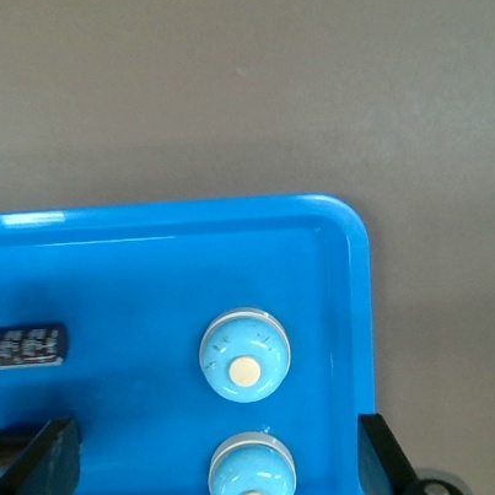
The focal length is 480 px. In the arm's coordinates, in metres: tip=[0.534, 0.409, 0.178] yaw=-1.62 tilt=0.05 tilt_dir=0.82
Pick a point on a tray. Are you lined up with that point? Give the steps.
Tray: at (136, 274)
Where the gripper would land: (239, 318)
Offset right in the image ≈ -0.074 m
Offset up in the image ≈ 0.028 m
Image right, in the arm's axes = (cos(yaw), sin(yaw)) = (cos(-1.62), sin(-1.62)) = (-0.049, -0.999)
Image up, in the arm's axes = (-sin(yaw), cos(yaw)) = (0.999, -0.049)
Move = offset right × image right + offset up × image up = -0.074 × (-0.049, -0.999) + 0.028 × (0.999, -0.049) = (0.032, 0.073) m
Target = tip + move = (0.534, 0.409) + (0.032, 0.073) = (0.566, 0.482) m
Distance to move = √(0.032² + 0.073²) = 0.080 m
Lined up (within 0.02 m)? 0.080 ≥ 0.02, so no
